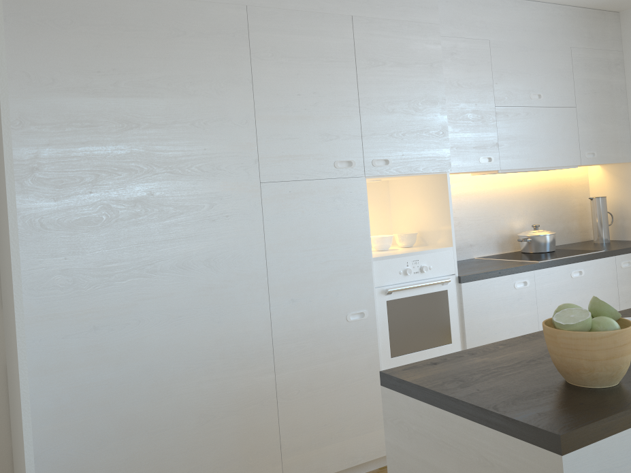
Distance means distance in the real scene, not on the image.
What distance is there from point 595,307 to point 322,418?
180 cm

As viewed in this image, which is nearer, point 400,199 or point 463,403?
point 463,403

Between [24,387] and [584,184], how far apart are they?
454 cm

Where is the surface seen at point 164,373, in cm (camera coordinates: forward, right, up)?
(264, -65, -59)

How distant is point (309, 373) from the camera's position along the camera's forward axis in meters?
2.99

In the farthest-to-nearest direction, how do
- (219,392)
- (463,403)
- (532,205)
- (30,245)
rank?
1. (532,205)
2. (219,392)
3. (30,245)
4. (463,403)

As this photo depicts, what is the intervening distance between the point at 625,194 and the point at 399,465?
381 cm

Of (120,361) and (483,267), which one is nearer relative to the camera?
(120,361)

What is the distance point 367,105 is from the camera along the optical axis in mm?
3146

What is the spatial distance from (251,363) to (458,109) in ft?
6.64

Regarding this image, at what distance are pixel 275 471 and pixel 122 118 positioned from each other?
1.76 meters

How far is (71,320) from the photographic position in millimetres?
2449

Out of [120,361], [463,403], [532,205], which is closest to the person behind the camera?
[463,403]

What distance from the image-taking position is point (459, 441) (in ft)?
4.81

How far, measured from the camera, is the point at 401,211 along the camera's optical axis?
3.84 m

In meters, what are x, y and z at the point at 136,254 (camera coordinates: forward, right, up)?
(2.57, -0.76, -0.08)

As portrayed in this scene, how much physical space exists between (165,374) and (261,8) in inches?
68.8

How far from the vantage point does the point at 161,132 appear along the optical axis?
2612 millimetres

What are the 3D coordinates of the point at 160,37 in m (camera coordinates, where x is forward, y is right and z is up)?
(2.60, -0.68, 0.88)

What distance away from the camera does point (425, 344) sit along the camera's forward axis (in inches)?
133

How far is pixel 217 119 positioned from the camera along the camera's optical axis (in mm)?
2737

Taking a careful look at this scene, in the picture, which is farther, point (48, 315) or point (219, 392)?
point (219, 392)

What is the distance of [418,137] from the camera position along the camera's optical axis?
3316 mm
